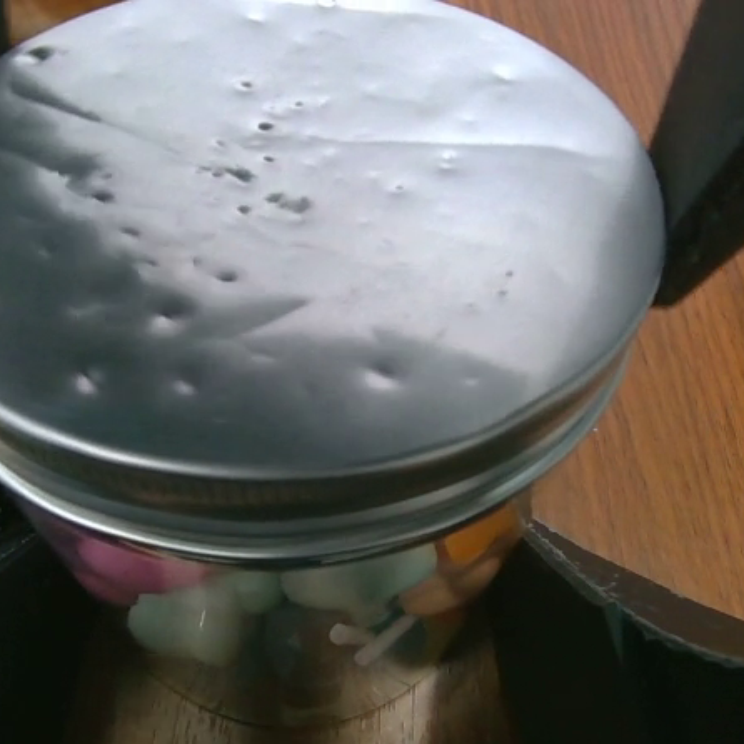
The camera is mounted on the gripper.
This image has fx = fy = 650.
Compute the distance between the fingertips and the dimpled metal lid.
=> About 9.4 cm from the dimpled metal lid.
